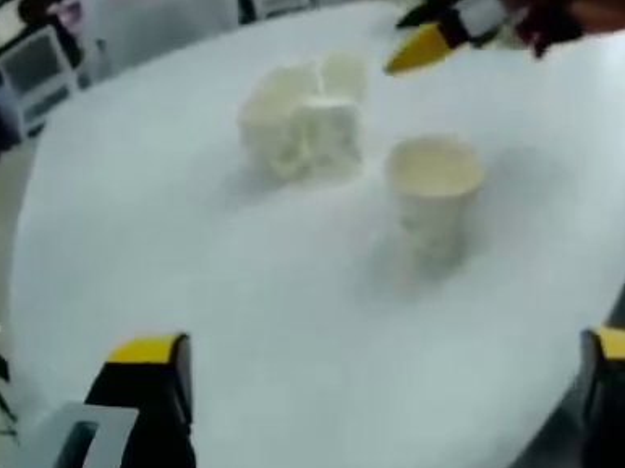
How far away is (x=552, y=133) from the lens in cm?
37.9

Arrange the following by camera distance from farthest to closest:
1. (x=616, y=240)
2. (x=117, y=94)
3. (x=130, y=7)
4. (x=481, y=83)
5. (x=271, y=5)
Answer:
1. (x=271, y=5)
2. (x=130, y=7)
3. (x=117, y=94)
4. (x=481, y=83)
5. (x=616, y=240)

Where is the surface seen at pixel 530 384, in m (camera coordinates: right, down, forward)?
(0.143, 0.111, 0.189)

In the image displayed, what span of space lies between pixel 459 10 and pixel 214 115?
0.430 m

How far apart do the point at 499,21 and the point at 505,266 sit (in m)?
0.200

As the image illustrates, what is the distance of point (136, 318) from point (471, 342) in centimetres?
27.9

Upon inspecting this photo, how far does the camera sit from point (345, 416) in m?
0.205

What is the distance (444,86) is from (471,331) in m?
0.435

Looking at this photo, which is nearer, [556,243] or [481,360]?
[481,360]

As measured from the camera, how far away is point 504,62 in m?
0.580

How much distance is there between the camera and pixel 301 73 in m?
0.412

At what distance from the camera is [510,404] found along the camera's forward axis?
184 mm

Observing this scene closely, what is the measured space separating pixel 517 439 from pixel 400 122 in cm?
40.0

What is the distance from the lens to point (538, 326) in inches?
8.49

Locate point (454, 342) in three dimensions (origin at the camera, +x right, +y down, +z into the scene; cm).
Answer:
(9.8, 8.1, 22.6)

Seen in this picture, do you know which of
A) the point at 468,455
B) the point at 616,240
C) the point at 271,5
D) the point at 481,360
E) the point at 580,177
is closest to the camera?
the point at 468,455

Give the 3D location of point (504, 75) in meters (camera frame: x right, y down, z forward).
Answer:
(0.356, -0.297, 0.528)

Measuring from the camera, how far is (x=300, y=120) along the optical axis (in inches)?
12.91

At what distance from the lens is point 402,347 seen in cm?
23.2

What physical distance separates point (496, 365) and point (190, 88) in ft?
2.313

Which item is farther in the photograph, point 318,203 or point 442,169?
point 318,203

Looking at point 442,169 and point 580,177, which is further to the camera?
point 580,177

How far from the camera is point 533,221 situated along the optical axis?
0.285 m
